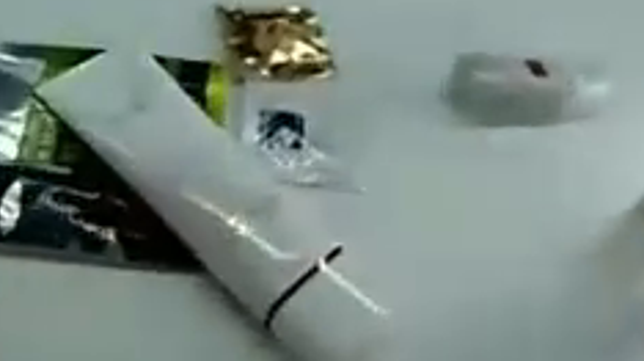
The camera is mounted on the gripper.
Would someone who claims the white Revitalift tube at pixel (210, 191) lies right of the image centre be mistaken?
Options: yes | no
yes
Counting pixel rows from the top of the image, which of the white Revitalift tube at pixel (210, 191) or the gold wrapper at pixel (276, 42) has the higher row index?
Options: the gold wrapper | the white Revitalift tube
the white Revitalift tube
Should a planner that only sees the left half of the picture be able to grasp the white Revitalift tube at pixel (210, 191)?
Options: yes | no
yes
